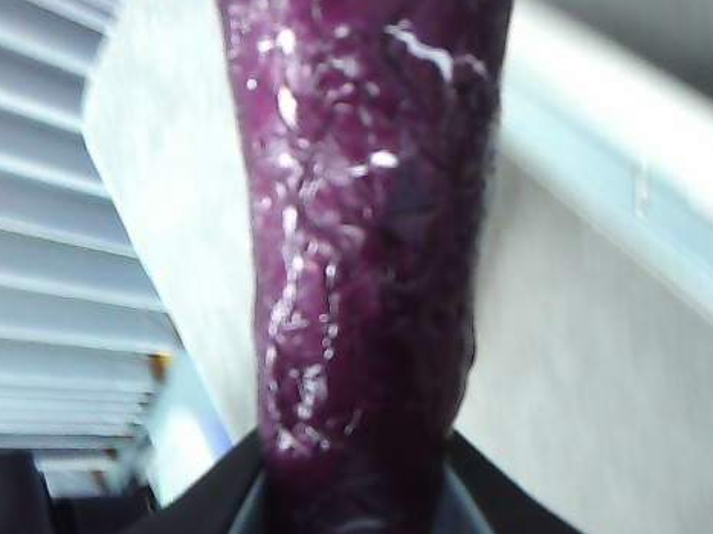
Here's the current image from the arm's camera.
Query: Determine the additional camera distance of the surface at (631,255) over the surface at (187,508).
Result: 166 mm
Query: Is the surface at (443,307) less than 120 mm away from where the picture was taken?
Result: yes
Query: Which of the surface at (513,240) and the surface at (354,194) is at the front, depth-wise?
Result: the surface at (354,194)
